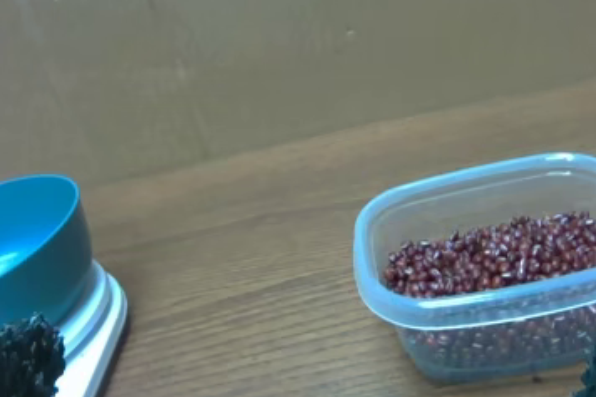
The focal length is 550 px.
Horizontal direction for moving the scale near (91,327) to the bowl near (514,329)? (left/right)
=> right
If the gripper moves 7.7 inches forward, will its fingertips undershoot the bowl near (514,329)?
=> No.
